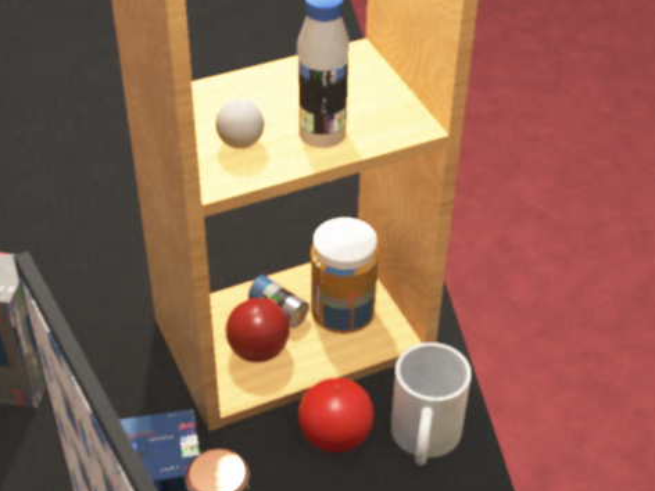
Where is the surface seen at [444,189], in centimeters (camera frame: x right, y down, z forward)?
(10.8, -5.2, 104.1)

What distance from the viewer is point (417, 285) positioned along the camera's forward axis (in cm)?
116.2

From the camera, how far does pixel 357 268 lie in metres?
1.138

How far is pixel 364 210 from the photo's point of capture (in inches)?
48.89

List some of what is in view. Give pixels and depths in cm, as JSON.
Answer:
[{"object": "battery", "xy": [282, 298], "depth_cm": 119.6}, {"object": "ball", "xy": [257, 330], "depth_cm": 112.8}]

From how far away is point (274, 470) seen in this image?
3.584 feet

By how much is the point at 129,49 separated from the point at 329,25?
17.3 centimetres

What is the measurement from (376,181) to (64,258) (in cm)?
38.2

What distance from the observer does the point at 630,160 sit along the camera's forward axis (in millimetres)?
2798

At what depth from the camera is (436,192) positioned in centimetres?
105.3

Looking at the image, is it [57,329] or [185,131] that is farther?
[185,131]

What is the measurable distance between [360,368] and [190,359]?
18.1 cm

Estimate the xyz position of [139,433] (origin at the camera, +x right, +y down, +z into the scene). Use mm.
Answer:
(-182, 182, 1089)

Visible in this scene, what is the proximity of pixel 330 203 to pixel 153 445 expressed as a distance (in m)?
0.421

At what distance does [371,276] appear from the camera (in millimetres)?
1154

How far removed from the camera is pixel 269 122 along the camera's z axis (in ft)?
3.299
